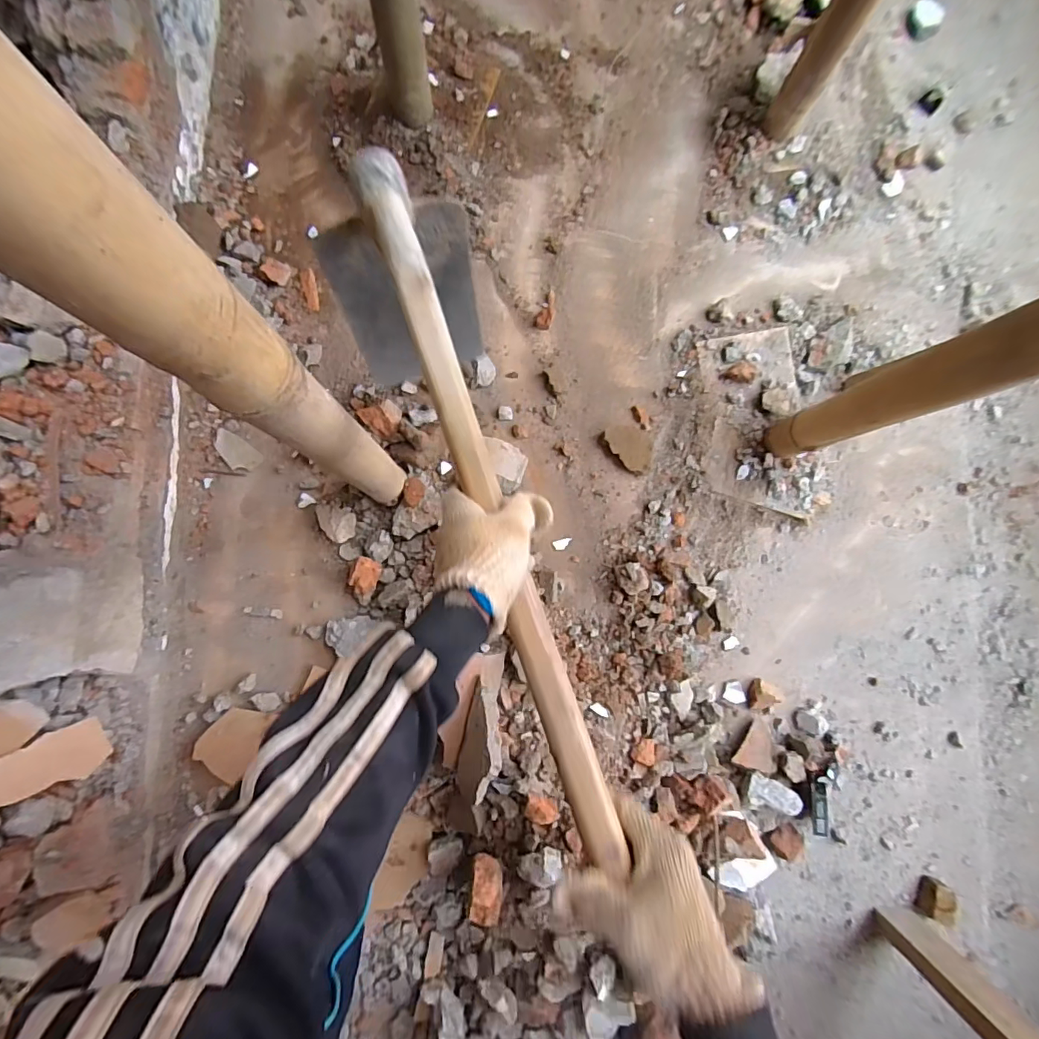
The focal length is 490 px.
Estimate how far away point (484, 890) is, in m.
0.66
